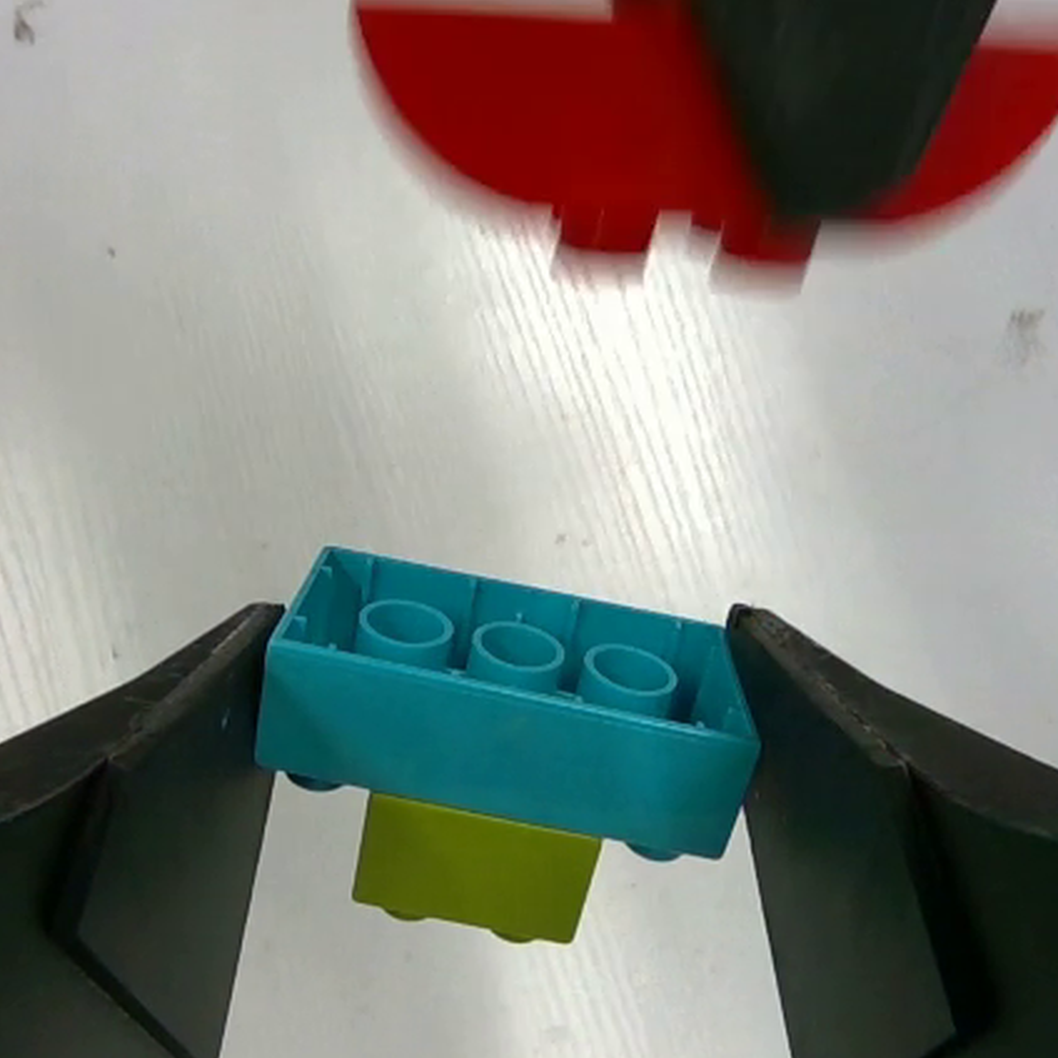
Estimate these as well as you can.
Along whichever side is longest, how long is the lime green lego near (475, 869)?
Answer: Approx. 1.2in.
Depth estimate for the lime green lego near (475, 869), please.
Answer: Approx. 5.2in.
